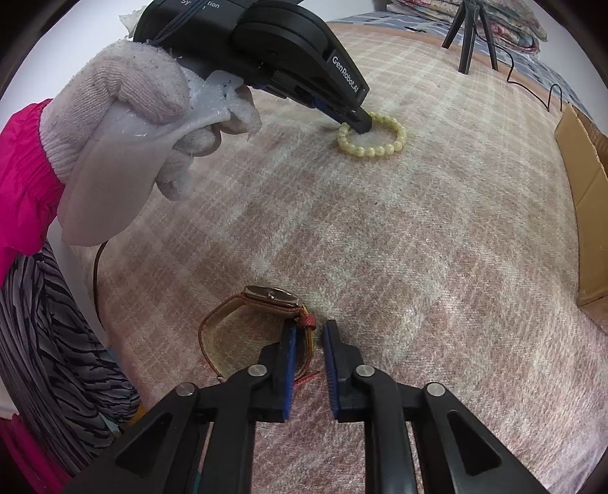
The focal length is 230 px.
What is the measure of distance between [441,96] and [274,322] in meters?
0.272

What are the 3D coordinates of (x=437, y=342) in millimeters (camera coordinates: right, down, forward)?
(69, 41, 104)

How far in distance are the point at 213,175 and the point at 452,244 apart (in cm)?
19.0

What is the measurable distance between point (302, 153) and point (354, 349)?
0.144 metres

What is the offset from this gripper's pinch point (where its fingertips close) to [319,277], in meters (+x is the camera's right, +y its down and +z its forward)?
(0.007, -0.029, 0.001)

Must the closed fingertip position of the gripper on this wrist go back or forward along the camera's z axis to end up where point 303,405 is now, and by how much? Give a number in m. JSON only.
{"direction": "back", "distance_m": 0.022}

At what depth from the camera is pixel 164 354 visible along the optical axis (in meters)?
0.132

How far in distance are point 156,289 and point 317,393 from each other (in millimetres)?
137

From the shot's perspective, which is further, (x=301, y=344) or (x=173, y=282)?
(x=173, y=282)

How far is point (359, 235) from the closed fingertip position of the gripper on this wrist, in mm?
62

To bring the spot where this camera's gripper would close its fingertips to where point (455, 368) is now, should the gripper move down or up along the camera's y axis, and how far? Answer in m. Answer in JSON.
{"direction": "down", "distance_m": 0.018}

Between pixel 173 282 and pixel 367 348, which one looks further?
pixel 173 282

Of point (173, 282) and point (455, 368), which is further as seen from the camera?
point (173, 282)

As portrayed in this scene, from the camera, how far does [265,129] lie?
18.9 cm

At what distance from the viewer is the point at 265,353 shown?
90 mm

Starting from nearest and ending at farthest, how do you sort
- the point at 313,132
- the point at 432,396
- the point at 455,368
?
the point at 432,396 → the point at 455,368 → the point at 313,132

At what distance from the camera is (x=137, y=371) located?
0.130m

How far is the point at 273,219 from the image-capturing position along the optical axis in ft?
0.497

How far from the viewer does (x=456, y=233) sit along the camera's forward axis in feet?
0.398

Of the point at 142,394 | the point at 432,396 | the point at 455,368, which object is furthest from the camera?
the point at 142,394

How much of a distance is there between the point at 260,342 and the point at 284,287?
0.113 ft

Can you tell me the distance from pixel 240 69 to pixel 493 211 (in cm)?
17.6

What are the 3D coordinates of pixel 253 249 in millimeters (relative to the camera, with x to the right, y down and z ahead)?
(-33, -10, 147)

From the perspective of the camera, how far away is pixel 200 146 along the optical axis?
0.104 m

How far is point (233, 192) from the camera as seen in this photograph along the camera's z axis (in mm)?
168

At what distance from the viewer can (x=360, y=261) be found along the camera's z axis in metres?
0.129

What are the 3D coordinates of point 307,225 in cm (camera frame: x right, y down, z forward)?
(0.1, -2.4, 14.4)
